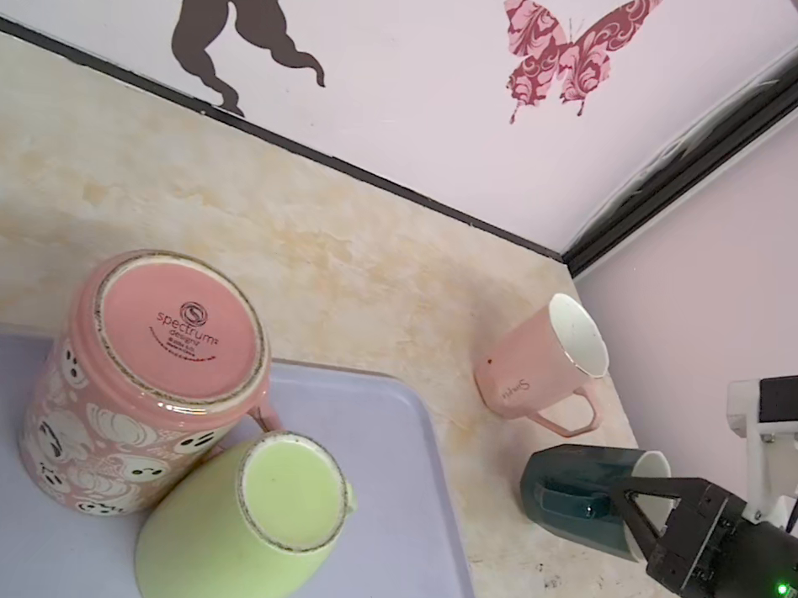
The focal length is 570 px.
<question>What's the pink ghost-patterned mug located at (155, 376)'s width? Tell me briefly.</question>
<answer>Around 0.087m across.</answer>
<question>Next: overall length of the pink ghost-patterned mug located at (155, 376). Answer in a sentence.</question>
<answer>It measures roughly 0.129m.</answer>
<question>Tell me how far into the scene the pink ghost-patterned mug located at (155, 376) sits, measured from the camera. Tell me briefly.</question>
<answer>0.230m, roughly.</answer>
